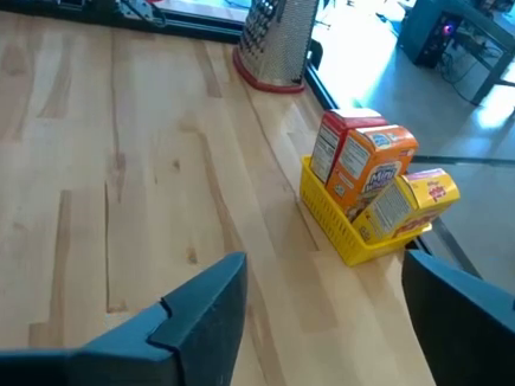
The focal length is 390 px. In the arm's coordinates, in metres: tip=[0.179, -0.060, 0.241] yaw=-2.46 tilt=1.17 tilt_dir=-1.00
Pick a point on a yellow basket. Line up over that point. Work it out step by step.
Yellow basket: pixel (355, 251)
Where the gripper would land: below the picture
Error right in the picture ~ 0.119 m
Error up in the picture ~ 0.211 m
Picture right, in the arm's axes = (cos(yaw), sin(yaw)) = (cos(-2.46), sin(-2.46)) = (-0.777, -0.630)
Picture up, in the arm's axes = (-sin(yaw), cos(yaw)) = (0.630, -0.777)
Move = error right * picture right + error up * picture up = 0.119 * (-0.777, -0.630) + 0.211 * (0.630, -0.777) = (0.040, -0.239) m
Goal = tip + move = (0.179, -0.060) + (0.040, -0.239) = (0.219, -0.299) m
Length of the move = sqrt(0.040**2 + (-0.239)**2) = 0.242 m
Lined up already (within 0.02 m)? 0.242 >= 0.02, so no
